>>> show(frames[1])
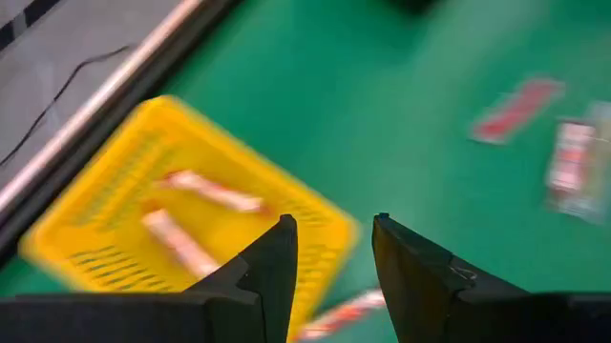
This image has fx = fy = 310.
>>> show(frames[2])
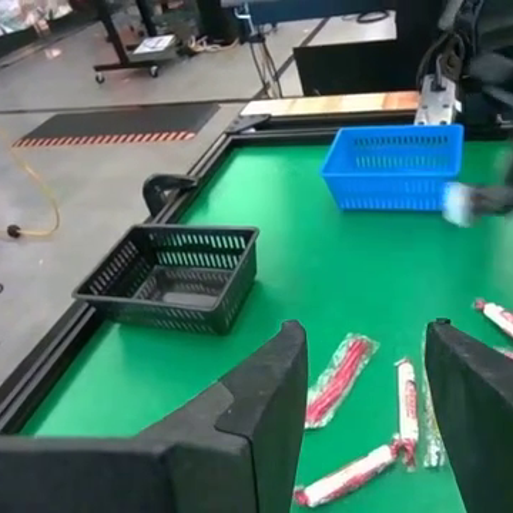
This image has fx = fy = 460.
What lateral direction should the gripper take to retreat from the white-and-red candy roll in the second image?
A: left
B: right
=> A
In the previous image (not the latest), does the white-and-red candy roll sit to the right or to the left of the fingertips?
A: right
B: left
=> B
